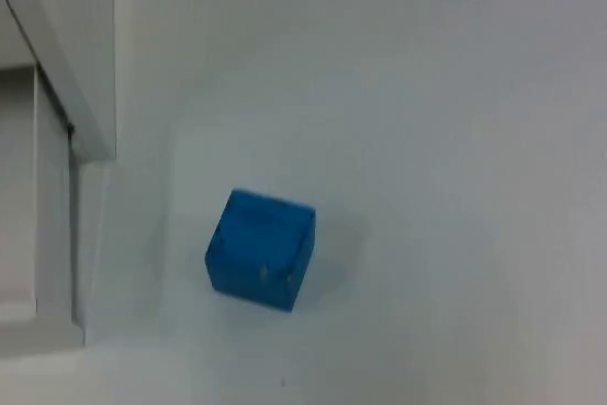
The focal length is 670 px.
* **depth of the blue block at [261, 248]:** 36.3 cm
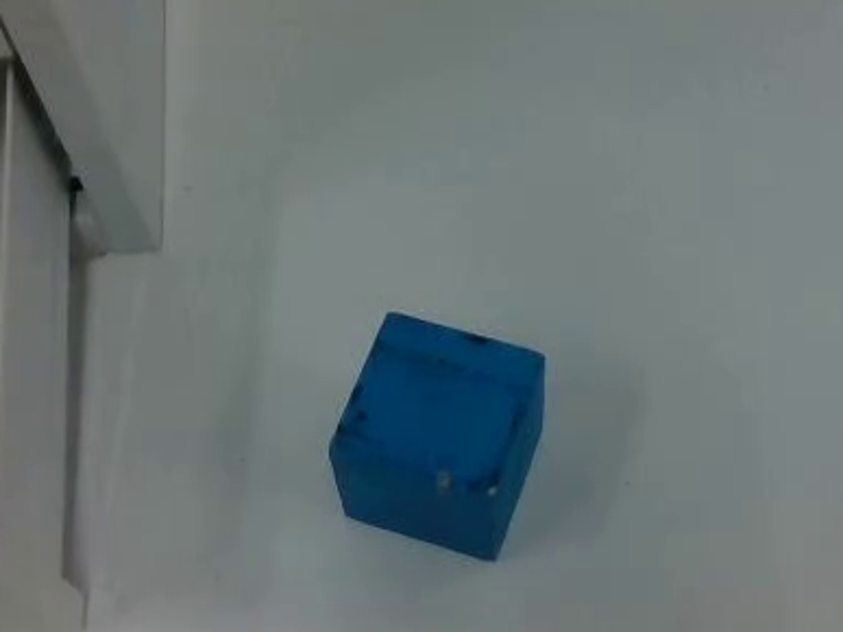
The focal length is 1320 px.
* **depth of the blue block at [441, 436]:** 37.3 cm
